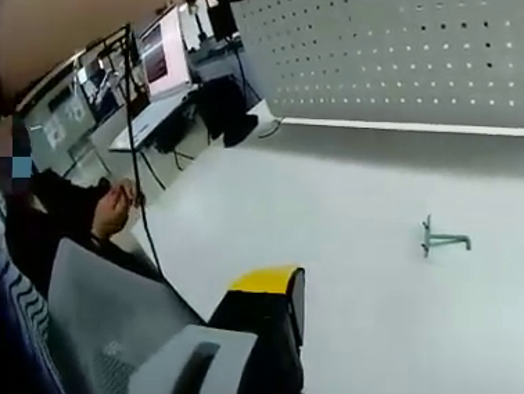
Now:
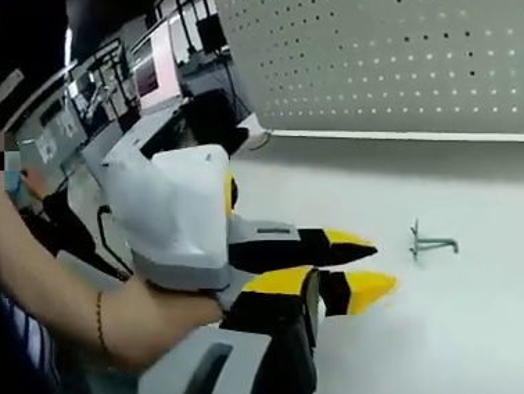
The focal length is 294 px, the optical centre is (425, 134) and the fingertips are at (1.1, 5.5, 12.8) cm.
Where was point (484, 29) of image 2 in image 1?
[503, 20]
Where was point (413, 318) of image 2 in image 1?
[421, 316]
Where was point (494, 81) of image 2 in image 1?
[511, 74]
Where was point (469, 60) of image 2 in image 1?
[486, 51]
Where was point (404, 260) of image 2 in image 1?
[414, 255]
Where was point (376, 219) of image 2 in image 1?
[387, 213]
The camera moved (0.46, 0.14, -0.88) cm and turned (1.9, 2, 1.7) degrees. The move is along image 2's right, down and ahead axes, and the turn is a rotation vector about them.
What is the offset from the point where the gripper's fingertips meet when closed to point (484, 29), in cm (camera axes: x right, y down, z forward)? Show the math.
In image 1: (503, 20)
Lens distortion: too large to triangulate
Depth ~ 32.2 cm
Right of the camera ~ 6.9 cm
Down from the camera ~ -12.2 cm
From the fingertips = (right, down, depth) - fingertips = (6.9, -12.2, 32.2) - (1.1, 5.5, 12.8) = (5.8, -17.7, 19.4) cm
Between the fingers? no
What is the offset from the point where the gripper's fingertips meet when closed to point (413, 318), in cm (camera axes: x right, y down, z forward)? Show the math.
In image 1: (421, 316)
Lens distortion: too large to triangulate
Depth ~ 21.1 cm
Right of the camera ~ -1.0 cm
Down from the camera ~ 15.4 cm
From the fingertips = (right, down, depth) - fingertips = (-1.0, 15.4, 21.1) - (1.1, 5.5, 12.8) = (-2.1, 9.9, 8.3) cm
Between the fingers? no
